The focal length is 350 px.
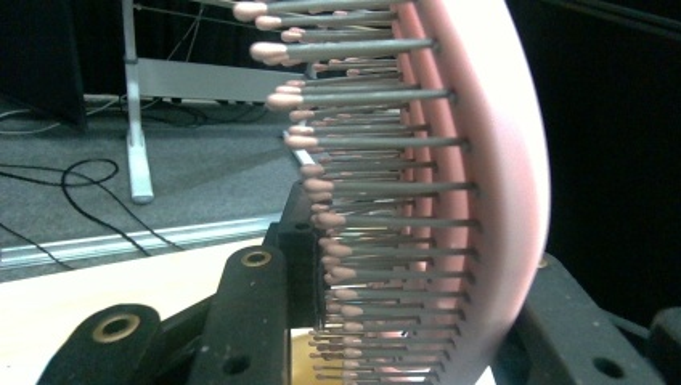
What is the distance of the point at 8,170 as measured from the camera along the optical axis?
1.214 m

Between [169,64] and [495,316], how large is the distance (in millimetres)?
1586

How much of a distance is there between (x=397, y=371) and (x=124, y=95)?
1.873 m

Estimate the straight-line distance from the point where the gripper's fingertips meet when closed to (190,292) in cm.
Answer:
29.5

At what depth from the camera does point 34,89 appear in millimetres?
1256

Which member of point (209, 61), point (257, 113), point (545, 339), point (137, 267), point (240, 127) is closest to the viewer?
point (545, 339)

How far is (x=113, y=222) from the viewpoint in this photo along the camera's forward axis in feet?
3.776

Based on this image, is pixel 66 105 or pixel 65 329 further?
pixel 66 105

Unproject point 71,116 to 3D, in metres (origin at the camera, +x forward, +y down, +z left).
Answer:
(1.306, -0.290, 1.016)

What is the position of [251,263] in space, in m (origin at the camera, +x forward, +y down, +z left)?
(0.073, 0.015, 0.019)

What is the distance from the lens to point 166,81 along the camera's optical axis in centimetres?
141.1

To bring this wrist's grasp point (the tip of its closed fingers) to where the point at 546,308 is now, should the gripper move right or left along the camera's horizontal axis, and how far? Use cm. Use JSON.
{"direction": "right", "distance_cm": 2.7}

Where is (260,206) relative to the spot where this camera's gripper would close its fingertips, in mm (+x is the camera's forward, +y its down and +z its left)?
(1298, 46, 331)

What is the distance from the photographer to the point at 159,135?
5.335 feet

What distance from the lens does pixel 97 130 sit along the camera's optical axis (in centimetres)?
152.6

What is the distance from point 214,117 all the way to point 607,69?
67.23 inches

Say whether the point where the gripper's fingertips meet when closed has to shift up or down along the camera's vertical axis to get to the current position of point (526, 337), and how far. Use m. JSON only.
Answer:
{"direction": "down", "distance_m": 0.018}

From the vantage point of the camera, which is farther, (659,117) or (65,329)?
(659,117)

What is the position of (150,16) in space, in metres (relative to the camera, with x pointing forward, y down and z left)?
(1.374, -0.701, 0.756)

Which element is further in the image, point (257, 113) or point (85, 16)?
point (257, 113)

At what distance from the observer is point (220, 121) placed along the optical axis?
1.875m

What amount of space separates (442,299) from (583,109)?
1252 millimetres

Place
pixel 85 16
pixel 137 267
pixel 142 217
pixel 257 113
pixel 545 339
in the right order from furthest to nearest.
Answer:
pixel 257 113 > pixel 85 16 > pixel 142 217 > pixel 137 267 > pixel 545 339

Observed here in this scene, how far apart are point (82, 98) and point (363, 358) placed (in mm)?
1578

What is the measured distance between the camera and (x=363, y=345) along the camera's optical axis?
8.2 centimetres

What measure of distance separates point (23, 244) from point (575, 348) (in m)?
1.356

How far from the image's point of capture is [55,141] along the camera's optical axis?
1397 millimetres
